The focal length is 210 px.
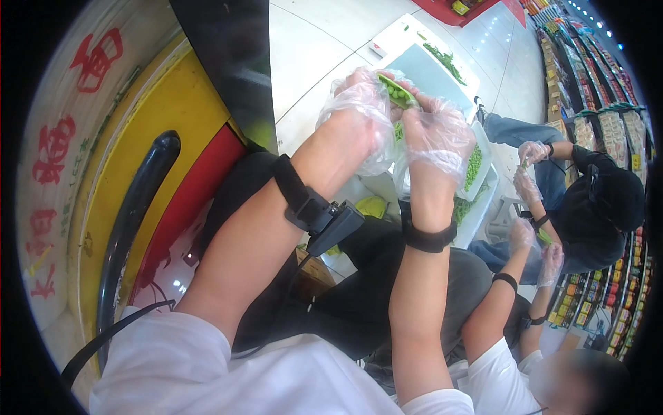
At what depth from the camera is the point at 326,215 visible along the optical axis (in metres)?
0.219

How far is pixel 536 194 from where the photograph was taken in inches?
18.96

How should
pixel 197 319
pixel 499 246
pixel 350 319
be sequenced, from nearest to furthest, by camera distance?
1. pixel 197 319
2. pixel 350 319
3. pixel 499 246

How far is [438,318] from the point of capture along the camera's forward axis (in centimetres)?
24.2

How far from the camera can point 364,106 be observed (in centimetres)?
15.2

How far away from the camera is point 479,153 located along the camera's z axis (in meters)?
0.757

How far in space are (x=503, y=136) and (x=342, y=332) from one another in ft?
3.568

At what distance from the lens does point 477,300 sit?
1.059ft

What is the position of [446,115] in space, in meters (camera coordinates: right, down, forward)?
(0.105, -0.091, 0.172)

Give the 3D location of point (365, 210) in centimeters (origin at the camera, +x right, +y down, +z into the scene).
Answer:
(9.6, 0.5, 73.5)

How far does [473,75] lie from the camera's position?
0.897m

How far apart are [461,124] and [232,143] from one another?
0.787 ft

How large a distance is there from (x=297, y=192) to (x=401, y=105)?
6.50 inches

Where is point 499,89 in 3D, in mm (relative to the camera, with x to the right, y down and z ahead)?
(1146, -847, 997)

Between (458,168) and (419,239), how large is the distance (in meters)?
0.086

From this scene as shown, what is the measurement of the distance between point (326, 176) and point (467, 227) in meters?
0.855

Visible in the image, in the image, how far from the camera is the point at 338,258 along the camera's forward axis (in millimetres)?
827

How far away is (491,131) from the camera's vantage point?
792 mm

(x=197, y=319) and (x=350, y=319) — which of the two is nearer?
(x=197, y=319)

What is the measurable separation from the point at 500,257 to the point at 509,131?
1.993 feet

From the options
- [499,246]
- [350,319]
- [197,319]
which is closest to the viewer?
[197,319]
